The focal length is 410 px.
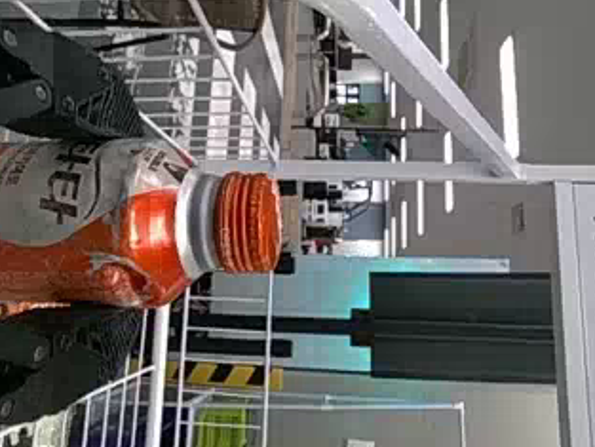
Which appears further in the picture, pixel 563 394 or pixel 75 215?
pixel 563 394

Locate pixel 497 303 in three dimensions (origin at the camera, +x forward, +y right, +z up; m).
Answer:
(1.243, 0.600, -0.241)

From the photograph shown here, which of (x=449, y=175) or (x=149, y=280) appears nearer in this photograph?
(x=149, y=280)

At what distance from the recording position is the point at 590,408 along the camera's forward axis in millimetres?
324

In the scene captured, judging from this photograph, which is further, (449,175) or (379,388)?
(379,388)

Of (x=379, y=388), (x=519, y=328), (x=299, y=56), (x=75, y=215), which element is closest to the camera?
(x=75, y=215)

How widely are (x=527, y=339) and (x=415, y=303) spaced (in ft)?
1.094

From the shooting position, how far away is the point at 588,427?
32.1 cm

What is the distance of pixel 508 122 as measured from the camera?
12.737 feet

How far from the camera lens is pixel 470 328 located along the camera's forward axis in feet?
4.052

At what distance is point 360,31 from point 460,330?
4.048 ft

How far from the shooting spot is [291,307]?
1938 mm

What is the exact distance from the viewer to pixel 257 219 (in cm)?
14.6

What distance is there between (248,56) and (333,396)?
3729mm

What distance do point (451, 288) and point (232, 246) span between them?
4.091 ft

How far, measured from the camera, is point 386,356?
126.9 cm

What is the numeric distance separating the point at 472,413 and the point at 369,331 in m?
0.971

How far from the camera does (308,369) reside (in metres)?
1.950

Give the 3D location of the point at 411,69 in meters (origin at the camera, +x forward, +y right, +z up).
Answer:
(0.189, 0.052, 0.071)

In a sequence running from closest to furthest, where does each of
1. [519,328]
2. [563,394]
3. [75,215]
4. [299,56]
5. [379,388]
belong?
[75,215] → [563,394] → [519,328] → [379,388] → [299,56]

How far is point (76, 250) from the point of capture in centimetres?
13.7

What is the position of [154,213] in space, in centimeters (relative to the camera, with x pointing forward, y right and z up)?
(13.6, -4.7, 0.3)

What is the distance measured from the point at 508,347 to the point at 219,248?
1.306 m
